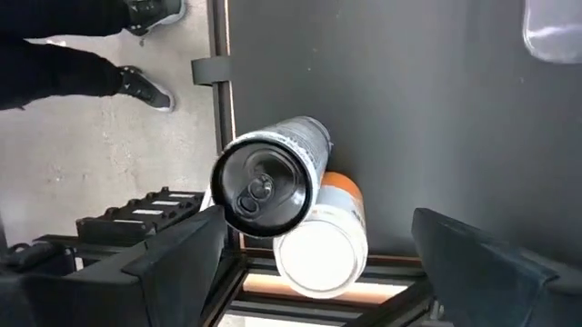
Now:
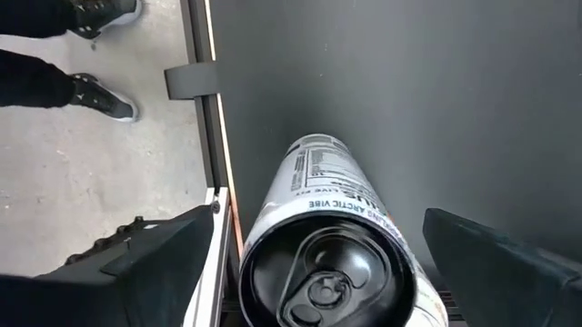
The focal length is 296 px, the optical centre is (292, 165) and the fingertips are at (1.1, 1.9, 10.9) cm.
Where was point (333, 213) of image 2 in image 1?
[268, 139]
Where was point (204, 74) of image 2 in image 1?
[220, 65]
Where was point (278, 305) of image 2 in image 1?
[234, 196]
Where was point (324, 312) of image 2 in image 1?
[260, 203]
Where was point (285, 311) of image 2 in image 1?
[237, 200]
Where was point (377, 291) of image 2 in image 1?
[291, 193]
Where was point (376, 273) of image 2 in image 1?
[290, 182]
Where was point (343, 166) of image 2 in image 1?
[298, 128]
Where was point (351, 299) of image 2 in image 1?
[277, 196]
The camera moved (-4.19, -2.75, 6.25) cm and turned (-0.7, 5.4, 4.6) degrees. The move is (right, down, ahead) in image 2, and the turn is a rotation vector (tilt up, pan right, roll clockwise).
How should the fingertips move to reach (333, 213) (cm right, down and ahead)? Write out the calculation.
Same point in image 1: (268, 139)
Lens distortion: small
Corrected for the turn = (268, 139) rotated by (0.7, -5.4, -4.6) degrees = (237, 138)
Disparity in x = 237 − 333 = -96 px
Pixels from centre = 237 − 292 = -55 px
Depth = (focal length × move right − pixels from centre × move ahead) / disparity = (296 × (-4.19) − (-55) × 6.25) / (-96) = (-1240.24 − (-343.75)) / (-96) = -896.49 / (-96) = 9.3 cm
Right of the camera = (x − centre x) × depth / focal length = (333 − 292) × 9.3 / 296 = 1.3 cm
Down from the camera = (y − centre y) × depth / focal length = (213 − 165) × 9.3 / 296 = 1.5 cm
Offset = (right, down, depth) − fingertips = (1.3, 1.5, 9.3) − (1.1, 1.9, 10.9) = (0.2, -0.4, -1.6) cm
Between the fingers? yes
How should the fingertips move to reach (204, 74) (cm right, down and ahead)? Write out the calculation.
Same point in image 1: (220, 65)
Lens distortion: small
Corrected for the turn = (220, 65) rotated by (0.7, -5.4, -4.6) degrees = (181, 65)
Disparity in x = 181 − 204 = -23 px
Pixels from centre = 181 − 292 = -111 px
Depth = (focal length × move right − pixels from centre × move ahead) / disparity = (296 × (-4.19) − (-111) × 6.25) / (-23) = (-1240.24 − (-693.75)) / (-23) = -546.49 / (-23) = 23.8 cm
Right of the camera = (x − centre x) × depth / focal length = (204 − 292) × 23.8 / 296 = -7.1 cm
Down from the camera = (y − centre y) × depth / focal length = (74 − 165) × 23.8 / 296 = -7.3 cm
Offset = (right, down, depth) − fingertips = (-7.1, -7.3, 23.8) − (1.1, 1.9, 10.9) = (-8.2, -9.2, 12.9) cm
Between the fingers? no
